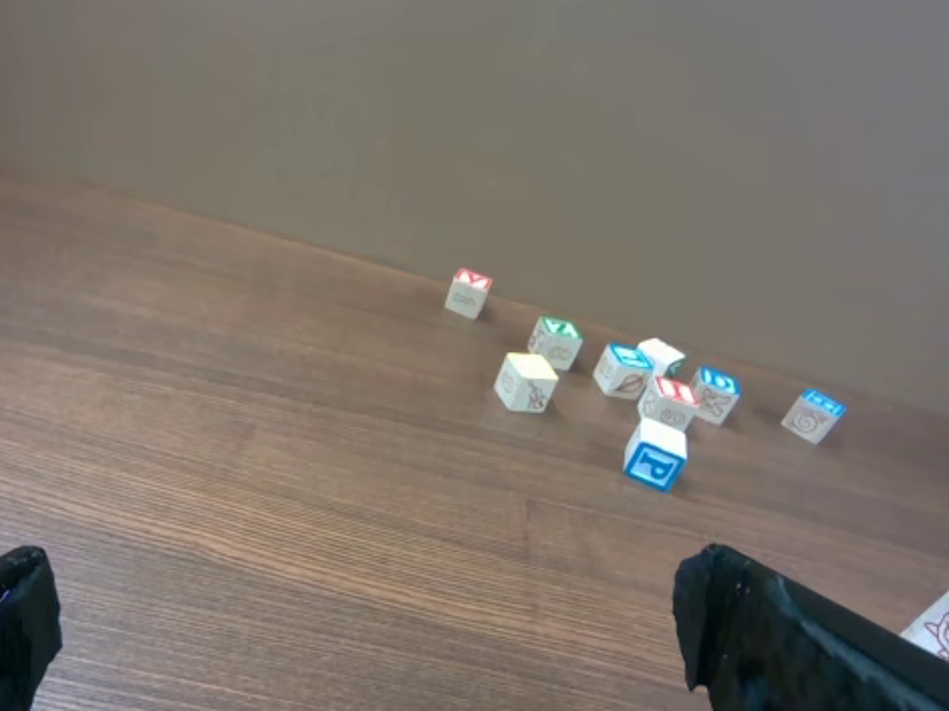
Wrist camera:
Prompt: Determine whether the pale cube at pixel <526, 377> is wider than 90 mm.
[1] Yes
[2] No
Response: [2] No

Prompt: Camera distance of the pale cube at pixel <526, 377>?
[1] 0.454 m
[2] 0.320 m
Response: [1] 0.454 m

